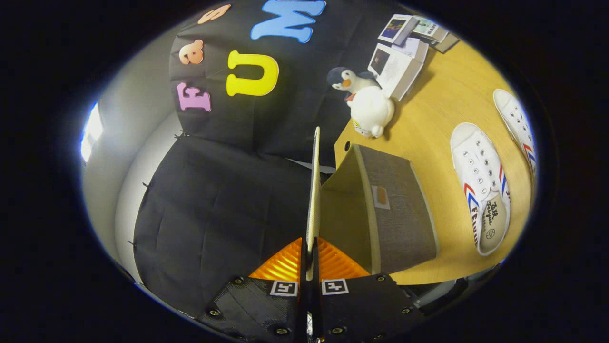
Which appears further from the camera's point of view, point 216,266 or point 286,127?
point 286,127

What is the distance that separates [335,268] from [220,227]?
952 millimetres

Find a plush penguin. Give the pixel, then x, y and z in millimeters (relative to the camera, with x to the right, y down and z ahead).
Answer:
[366, 102], at (174, -259, 398)

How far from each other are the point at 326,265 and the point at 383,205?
0.506 feet

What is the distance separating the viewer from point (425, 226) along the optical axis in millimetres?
216

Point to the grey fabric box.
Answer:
(395, 209)

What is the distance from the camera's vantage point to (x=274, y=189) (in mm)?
1055

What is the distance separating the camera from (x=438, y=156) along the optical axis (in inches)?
9.69

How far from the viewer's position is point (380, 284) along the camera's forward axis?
5.8 centimetres

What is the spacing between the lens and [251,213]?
920mm

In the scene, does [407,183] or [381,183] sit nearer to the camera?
[381,183]

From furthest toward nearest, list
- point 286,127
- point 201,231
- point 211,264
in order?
point 286,127
point 201,231
point 211,264

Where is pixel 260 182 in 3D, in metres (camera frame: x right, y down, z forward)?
(-0.334, 0.040, 1.058)

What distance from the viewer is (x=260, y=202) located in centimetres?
97.4

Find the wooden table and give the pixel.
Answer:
(437, 100)

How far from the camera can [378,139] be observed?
49.6 cm

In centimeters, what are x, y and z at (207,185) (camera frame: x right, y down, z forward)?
(-70.7, 6.3, 93.1)

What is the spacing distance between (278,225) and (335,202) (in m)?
0.614

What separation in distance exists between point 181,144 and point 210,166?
19.30 inches

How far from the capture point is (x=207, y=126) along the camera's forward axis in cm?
103.9
